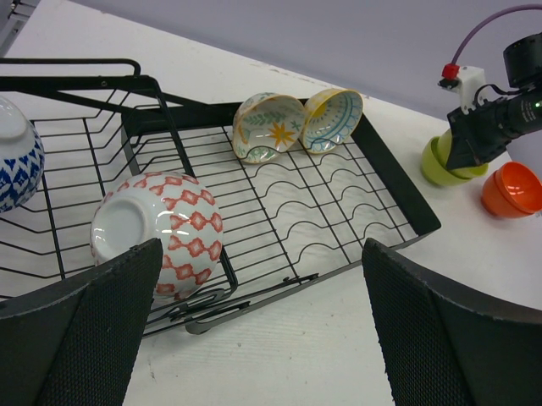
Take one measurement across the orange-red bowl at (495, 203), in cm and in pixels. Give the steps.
Real size ≈ 8.9 cm
Edge pixels: (484, 183), (514, 218)
Size in pixels = √((514 - 484)² + (218 - 183)²) = 46 px
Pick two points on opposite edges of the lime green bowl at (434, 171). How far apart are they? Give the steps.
Real size ≈ 9.4 cm
Edge pixels: (425, 147), (452, 185)
Size in pixels = √((452 - 425)² + (185 - 147)²) = 47 px
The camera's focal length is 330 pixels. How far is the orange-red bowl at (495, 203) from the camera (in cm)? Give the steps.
Depth = focal length × real size / size in pixels = 330 × 8.9 / 46 = 63.8 cm
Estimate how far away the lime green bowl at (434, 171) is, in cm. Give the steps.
Depth = focal length × real size / size in pixels = 330 × 9.4 / 47 = 66.0 cm
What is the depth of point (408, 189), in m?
0.55
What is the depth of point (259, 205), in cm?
47.5
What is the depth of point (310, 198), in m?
0.52
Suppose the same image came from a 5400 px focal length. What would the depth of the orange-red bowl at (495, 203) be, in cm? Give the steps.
Depth = focal length × real size / size in pixels = 5400 × 8.9 / 46 = 1044.8 cm
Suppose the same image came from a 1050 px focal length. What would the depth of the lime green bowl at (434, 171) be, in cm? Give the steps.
Depth = focal length × real size / size in pixels = 1050 × 9.4 / 47 = 210.0 cm
